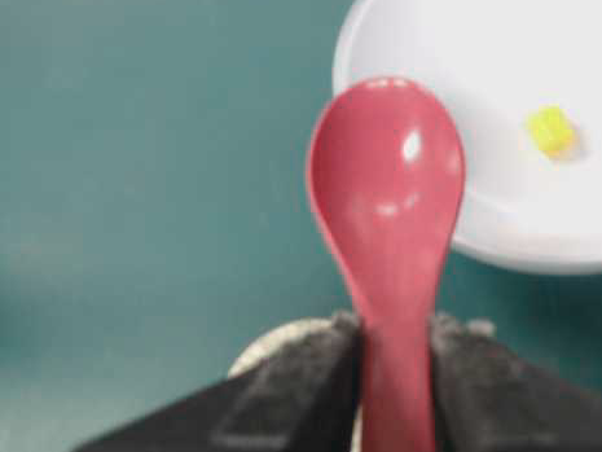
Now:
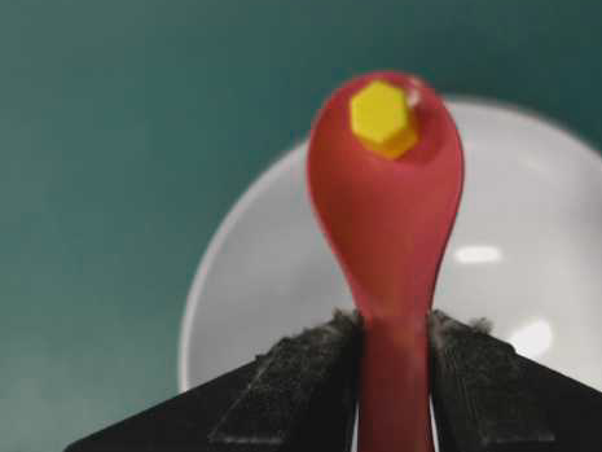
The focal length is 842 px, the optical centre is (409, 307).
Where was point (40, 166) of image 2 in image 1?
out of view
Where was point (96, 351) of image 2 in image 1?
[224, 101]
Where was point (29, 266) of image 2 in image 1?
[174, 27]
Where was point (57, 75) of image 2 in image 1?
out of view
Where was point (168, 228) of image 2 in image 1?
[313, 15]
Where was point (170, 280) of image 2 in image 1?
[306, 55]
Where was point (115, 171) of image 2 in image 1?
out of view
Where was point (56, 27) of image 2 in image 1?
out of view
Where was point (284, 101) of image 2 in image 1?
out of view
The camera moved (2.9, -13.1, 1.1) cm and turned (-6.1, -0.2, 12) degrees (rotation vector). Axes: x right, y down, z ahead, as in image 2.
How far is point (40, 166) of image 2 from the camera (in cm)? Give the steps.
Same point in image 1: out of view, so can't triangulate
Depth ≈ 39.1 cm
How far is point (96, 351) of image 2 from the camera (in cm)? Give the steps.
Same point in image 1: (224, 101)
Lens distortion: small
With the camera's turn undone = (224, 101) rotated by (6.1, 0.2, -12) degrees = (172, 49)
Parallax in y = 49 − 351 = -302 px
Pixels from centre = 49 − 307 = -258 px
Depth = (focal length × move down − pixels from centre × move ahead) ÷ parallax = (842 × (-13.1) − (-258) × 1.1) ÷ (-302) = (-11030.2 − (-283.8)) ÷ (-302) = -10746.4 ÷ (-302) = 35.6 cm
